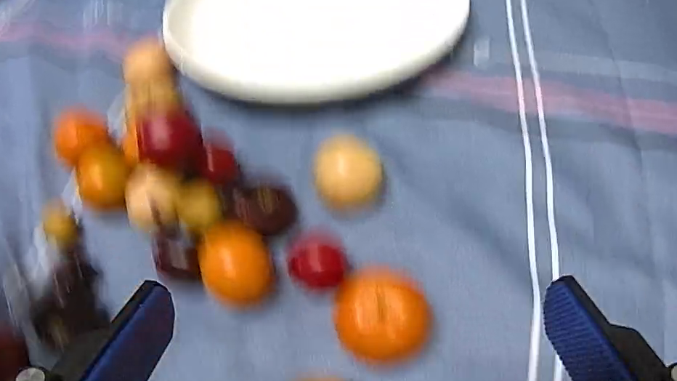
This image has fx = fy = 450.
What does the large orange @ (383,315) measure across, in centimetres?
~4.4 centimetres.
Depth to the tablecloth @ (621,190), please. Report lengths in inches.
~9.7 inches.
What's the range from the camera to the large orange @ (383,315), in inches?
~7.3 inches.
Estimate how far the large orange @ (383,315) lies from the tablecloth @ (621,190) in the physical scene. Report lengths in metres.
~0.173 metres.
